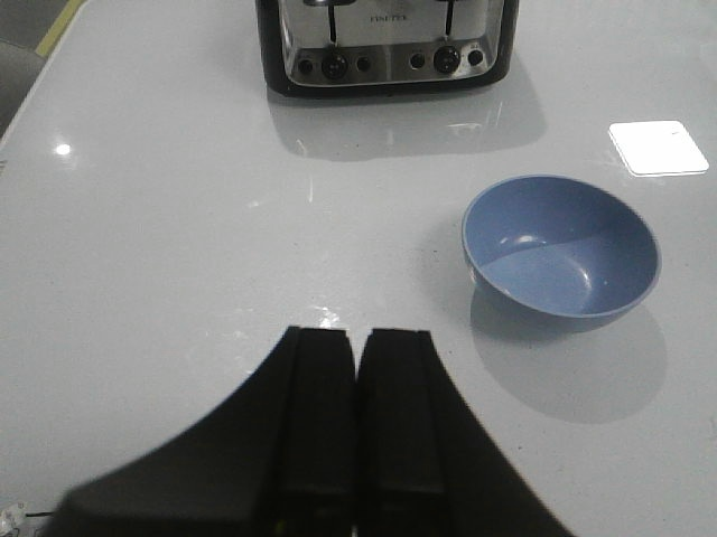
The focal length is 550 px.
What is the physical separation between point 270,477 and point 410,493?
0.71 inches

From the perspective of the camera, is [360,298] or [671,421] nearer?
[671,421]

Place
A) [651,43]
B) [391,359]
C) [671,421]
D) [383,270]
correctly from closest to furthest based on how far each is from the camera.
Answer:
[391,359]
[671,421]
[383,270]
[651,43]

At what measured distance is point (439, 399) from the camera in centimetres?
9.1

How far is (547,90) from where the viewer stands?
609 millimetres

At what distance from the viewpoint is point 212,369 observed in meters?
0.391

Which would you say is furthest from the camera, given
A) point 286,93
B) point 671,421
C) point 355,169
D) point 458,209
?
point 286,93

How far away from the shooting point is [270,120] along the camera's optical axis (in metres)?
0.585

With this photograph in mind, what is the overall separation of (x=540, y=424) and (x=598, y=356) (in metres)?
0.071

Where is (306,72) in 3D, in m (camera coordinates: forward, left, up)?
(0.567, 0.055, 0.177)

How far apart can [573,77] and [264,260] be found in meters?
0.411

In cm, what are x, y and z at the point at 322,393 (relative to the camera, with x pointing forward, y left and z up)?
(9.2, 0.6, -2.5)

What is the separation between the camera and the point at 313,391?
0.093 metres

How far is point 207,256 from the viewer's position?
461mm

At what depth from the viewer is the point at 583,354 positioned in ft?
1.290

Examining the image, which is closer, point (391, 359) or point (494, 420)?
point (391, 359)

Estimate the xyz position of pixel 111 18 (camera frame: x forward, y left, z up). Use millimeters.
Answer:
(747, 334, 304)

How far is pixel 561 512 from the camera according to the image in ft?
1.066

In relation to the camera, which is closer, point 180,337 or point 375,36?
point 180,337

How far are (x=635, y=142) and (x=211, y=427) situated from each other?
1.849ft

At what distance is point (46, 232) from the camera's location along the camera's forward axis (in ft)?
1.594

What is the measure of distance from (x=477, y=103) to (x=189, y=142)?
0.307 metres

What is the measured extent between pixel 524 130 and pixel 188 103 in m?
0.363
